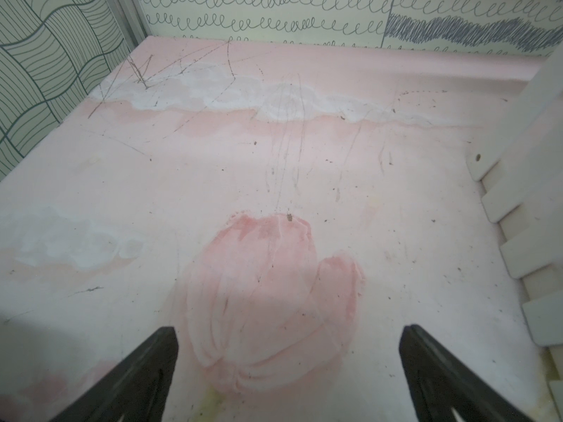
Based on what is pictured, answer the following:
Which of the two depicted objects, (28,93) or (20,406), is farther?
(28,93)

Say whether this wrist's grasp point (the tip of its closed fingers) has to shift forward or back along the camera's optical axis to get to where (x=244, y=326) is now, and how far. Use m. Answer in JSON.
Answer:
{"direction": "forward", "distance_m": 0.046}

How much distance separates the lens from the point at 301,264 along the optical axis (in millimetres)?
161

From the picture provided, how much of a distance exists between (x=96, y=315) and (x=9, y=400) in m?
0.047

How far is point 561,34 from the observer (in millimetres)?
308

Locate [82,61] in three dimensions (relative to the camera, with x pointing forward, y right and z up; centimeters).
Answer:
(32.3, -26.8, 18.9)

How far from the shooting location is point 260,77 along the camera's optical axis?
0.949 ft

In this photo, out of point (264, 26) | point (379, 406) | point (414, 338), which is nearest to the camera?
point (414, 338)

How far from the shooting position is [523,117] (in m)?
0.151

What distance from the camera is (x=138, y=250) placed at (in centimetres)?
17.1

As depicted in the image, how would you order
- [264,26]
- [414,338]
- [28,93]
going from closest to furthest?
1. [414,338]
2. [28,93]
3. [264,26]

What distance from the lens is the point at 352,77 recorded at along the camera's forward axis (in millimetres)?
283

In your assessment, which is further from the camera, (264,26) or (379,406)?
(264,26)

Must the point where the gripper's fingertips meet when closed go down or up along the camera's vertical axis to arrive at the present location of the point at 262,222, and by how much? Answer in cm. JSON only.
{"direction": "up", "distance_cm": 4.1}

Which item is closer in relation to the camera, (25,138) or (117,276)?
(117,276)

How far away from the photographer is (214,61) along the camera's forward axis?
0.315 metres

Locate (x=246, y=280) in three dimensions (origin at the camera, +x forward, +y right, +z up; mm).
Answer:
(157, -23, -43)

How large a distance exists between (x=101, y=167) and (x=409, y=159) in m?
0.276

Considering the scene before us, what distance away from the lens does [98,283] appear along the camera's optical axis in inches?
6.30

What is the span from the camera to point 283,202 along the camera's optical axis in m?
0.189

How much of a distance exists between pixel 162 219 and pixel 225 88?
0.172 meters

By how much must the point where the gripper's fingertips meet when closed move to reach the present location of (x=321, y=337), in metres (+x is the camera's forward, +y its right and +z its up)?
(0.041, 0.020, -0.020)

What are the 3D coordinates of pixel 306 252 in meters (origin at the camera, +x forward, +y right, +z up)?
(0.165, 0.018, -0.027)

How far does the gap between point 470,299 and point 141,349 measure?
17.6 centimetres

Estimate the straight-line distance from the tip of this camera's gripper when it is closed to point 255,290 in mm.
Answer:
60

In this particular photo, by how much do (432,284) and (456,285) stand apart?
16 mm

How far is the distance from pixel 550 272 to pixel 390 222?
8.8 centimetres
